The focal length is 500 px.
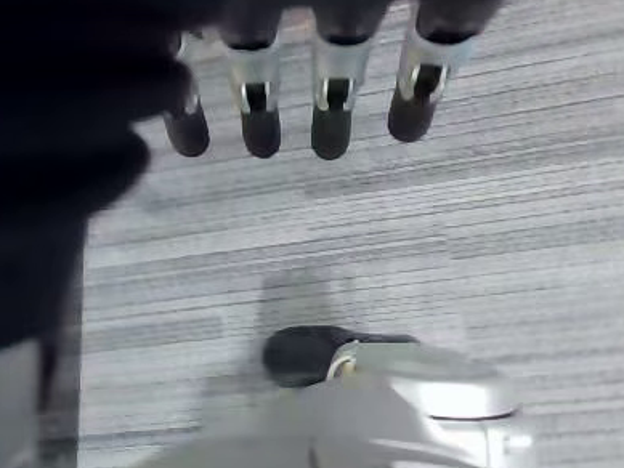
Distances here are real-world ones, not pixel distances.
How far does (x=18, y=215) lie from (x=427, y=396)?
0.292m

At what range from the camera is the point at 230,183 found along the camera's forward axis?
0.602 metres

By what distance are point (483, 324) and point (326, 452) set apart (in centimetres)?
52.1

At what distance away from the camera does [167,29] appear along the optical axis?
5.8cm

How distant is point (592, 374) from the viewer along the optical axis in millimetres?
566

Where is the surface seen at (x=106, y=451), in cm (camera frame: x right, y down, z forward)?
(-22.8, 24.1, 55.4)

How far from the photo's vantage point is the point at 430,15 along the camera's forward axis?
11.2cm

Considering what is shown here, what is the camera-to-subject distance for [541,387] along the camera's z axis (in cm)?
56.5

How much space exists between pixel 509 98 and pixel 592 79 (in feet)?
0.321

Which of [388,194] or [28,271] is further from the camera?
[388,194]

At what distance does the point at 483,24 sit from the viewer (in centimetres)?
12.8

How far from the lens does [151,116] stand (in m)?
0.061

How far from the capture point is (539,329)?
1.899 ft

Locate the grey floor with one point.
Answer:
(599, 199)

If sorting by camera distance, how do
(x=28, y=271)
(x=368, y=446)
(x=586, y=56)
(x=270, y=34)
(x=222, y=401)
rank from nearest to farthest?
1. (x=28, y=271)
2. (x=368, y=446)
3. (x=270, y=34)
4. (x=222, y=401)
5. (x=586, y=56)

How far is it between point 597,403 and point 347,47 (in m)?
0.549

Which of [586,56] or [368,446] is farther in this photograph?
[586,56]

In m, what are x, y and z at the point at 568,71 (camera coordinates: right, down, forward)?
(0.305, -0.197, 0.640)
